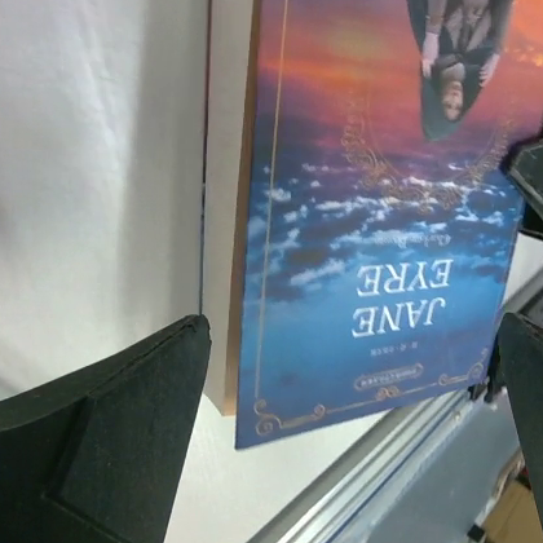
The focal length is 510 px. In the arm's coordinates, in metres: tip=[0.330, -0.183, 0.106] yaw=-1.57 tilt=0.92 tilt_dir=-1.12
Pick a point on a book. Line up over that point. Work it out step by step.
Book: pixel (401, 67)
Going straight down, the gripper lands at: (249, 274)
Gap right in the image ≈ 0.067 m
Gap up in the image ≈ 0.062 m
Image right, in the arm's axes = (cos(yaw), sin(yaw)) = (cos(-1.57), sin(-1.57)) = (0.001, -1.000)
Image up, in the arm's axes = (-sin(yaw), cos(yaw)) = (1.000, 0.001)
Move = gap right × image right + gap up × image up = 0.067 × (0.001, -1.000) + 0.062 × (1.000, 0.001) = (0.062, -0.067) m
Target = tip + move = (0.330, -0.183) + (0.062, -0.067) = (0.392, -0.250) m
Length of the move = √(0.062² + (-0.067)²) = 0.091 m
Lined up before the move (within 0.02 m)? 0.091 ≥ 0.02, so no
